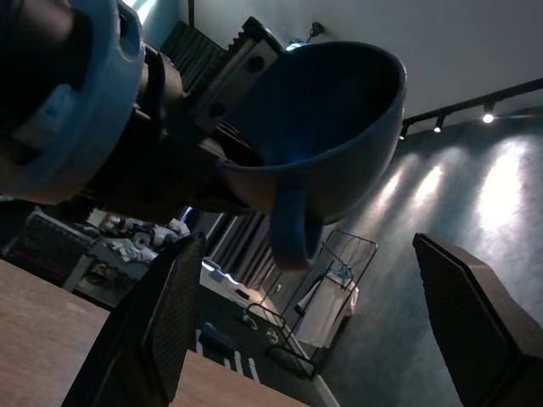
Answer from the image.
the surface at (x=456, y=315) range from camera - 3 in
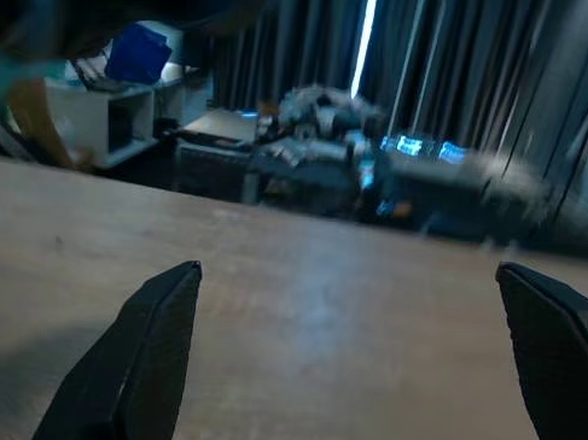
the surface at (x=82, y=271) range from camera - 14 in
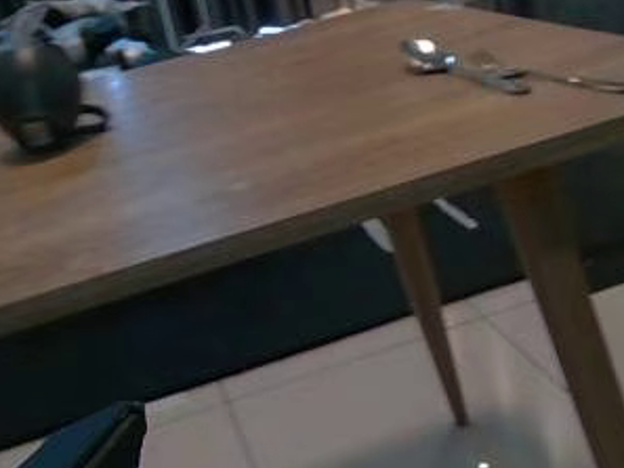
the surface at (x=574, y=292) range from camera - 26 in
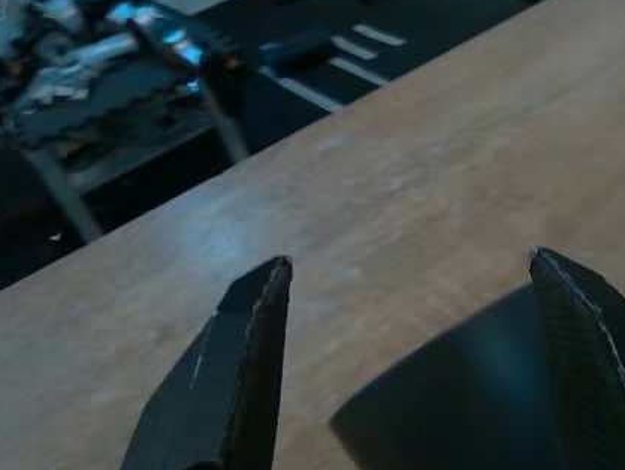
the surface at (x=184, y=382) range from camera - 3 in
